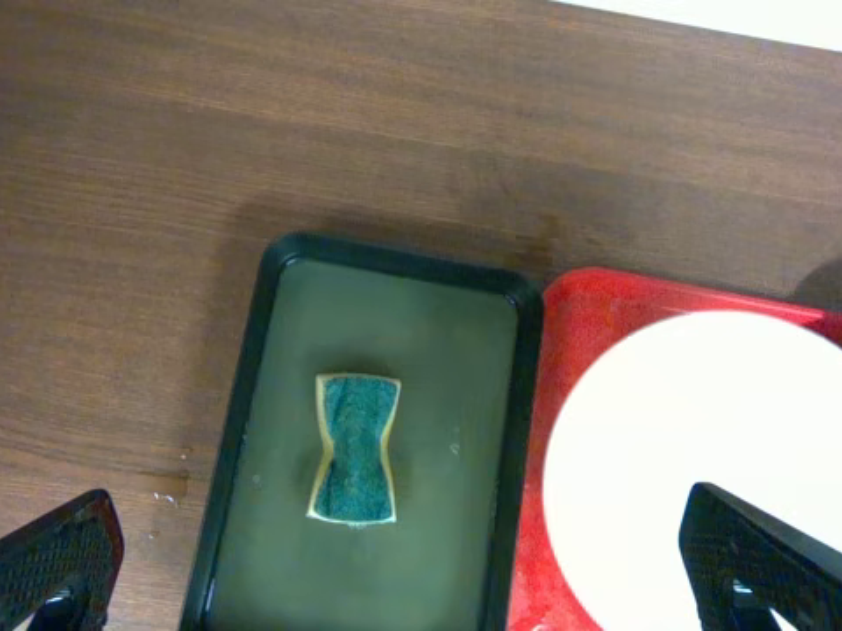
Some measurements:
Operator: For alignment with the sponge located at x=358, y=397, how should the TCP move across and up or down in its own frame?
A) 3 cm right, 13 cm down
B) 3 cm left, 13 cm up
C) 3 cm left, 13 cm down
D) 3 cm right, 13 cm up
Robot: C
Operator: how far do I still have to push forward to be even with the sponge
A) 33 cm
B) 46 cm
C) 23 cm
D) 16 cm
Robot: C
